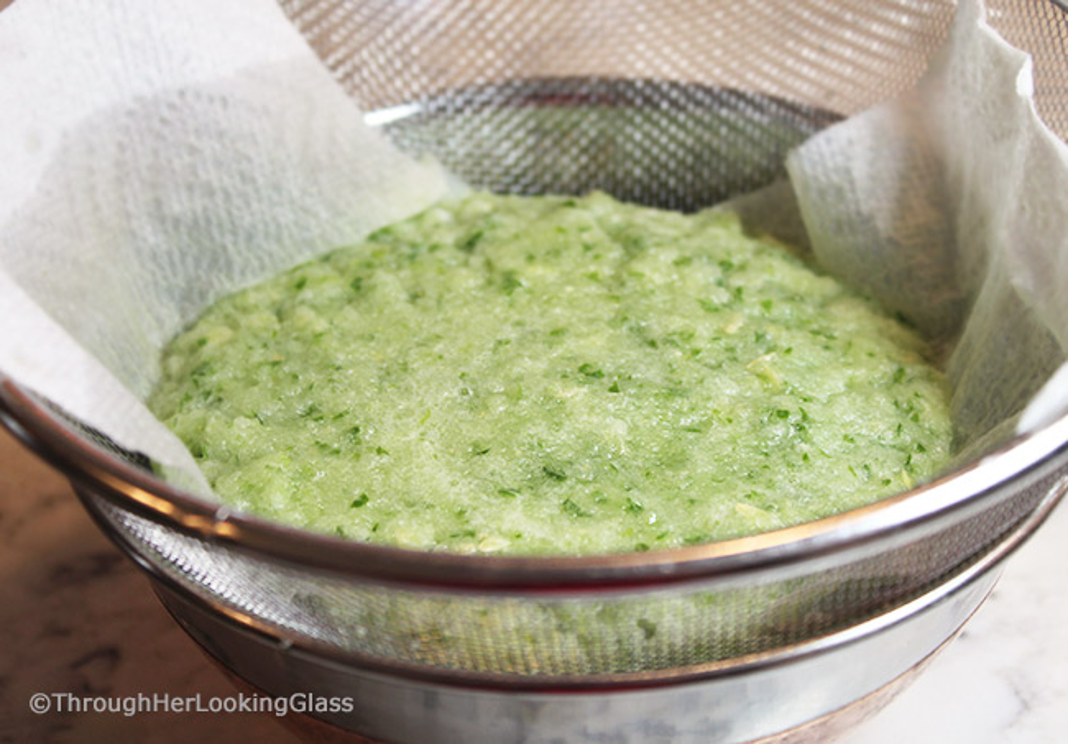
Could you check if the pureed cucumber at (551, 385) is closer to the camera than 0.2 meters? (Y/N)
N
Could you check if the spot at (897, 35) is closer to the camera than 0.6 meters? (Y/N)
Y
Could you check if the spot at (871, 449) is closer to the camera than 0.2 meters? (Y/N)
N
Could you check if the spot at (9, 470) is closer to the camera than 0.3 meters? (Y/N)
N
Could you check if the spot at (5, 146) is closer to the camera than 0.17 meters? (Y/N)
N
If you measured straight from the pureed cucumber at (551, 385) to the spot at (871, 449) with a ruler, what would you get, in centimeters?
6.3
